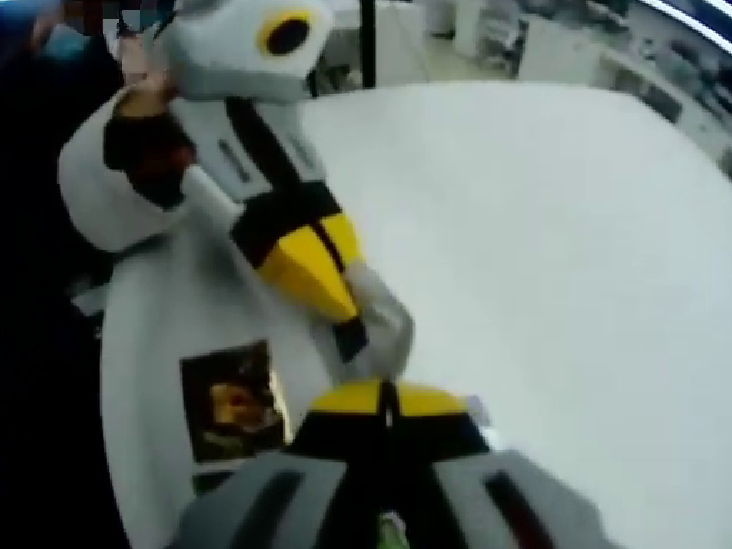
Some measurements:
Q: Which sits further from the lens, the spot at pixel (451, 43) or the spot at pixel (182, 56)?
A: spot at pixel (451, 43)
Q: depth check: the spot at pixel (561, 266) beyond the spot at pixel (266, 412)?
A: Yep.
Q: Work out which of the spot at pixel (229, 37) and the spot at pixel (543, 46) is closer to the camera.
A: spot at pixel (229, 37)
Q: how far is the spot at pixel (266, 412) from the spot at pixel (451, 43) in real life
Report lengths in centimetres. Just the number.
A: 462.5
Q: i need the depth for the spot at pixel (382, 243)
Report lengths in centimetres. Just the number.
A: 20.7
